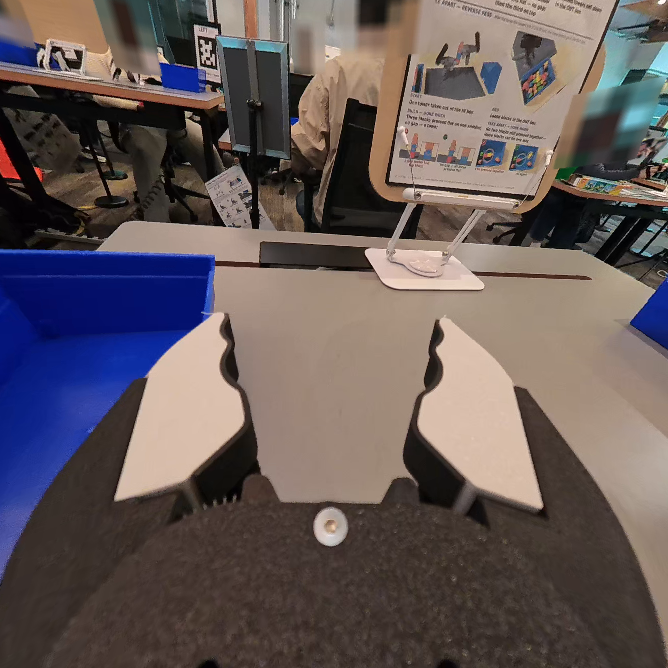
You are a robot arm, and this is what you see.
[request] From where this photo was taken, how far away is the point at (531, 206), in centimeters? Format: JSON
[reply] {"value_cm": 51.1}
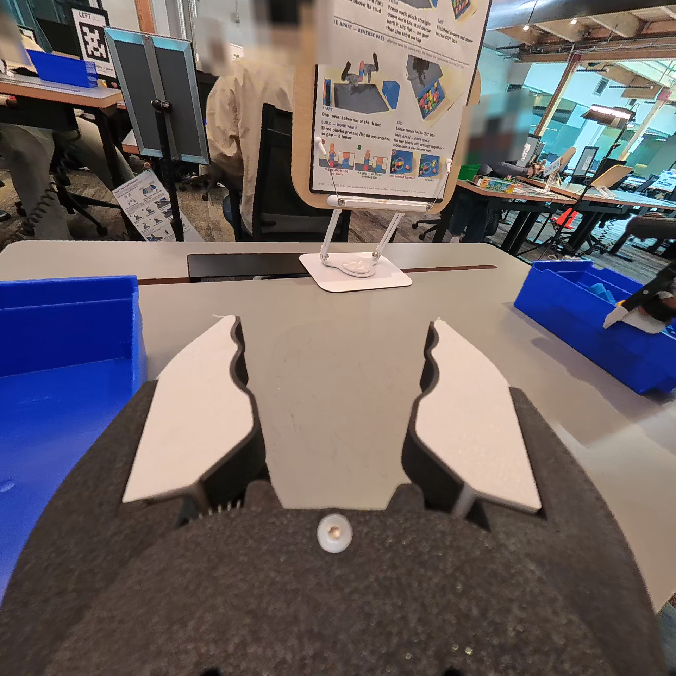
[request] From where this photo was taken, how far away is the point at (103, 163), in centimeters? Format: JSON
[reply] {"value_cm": 173.9}
